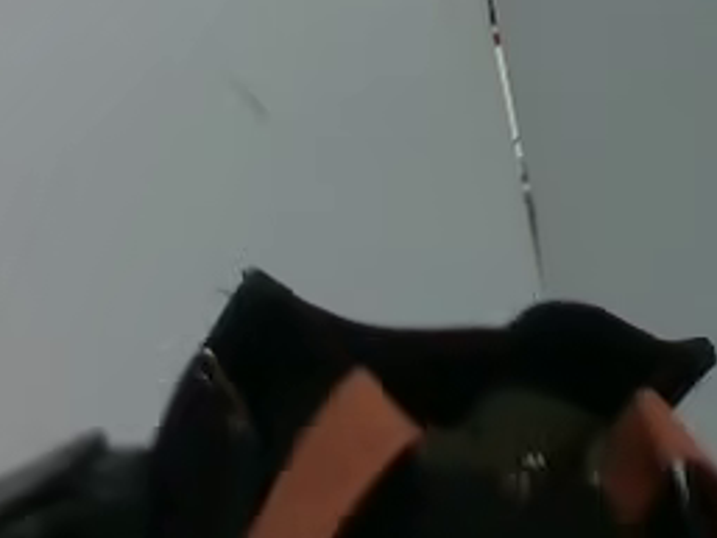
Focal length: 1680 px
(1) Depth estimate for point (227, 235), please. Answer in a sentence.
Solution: It's roughly 37 inches from the lens.
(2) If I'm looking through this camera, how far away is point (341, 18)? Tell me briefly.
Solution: 39 inches or so.
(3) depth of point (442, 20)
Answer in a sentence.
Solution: The depth is 40 inches.
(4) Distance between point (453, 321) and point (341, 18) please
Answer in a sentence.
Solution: They're about 7 inches apart.
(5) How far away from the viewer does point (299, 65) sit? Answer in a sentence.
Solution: Its depth is about 38 inches.
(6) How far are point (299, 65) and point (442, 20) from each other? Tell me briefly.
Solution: Looks like 4 inches.
